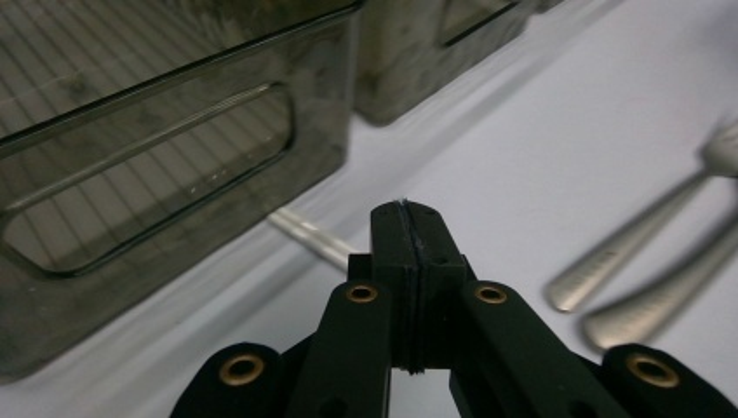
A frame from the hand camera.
Relative to the camera, the spot at pixel (597, 129) sits at a depth of 0.210 m.
The range offset of the spot at pixel (521, 44) beyond the spot at pixel (707, 206) is 0.068 m.
The depth of the spot at pixel (58, 143) is 0.083 m.
The range from the camera to the spot at pixel (404, 23) is 0.151 m.
The distance from the camera to the spot at pixel (124, 284) is 0.124 m.
From the viewpoint of this photo, the spot at pixel (0, 176) is 0.079 m away.
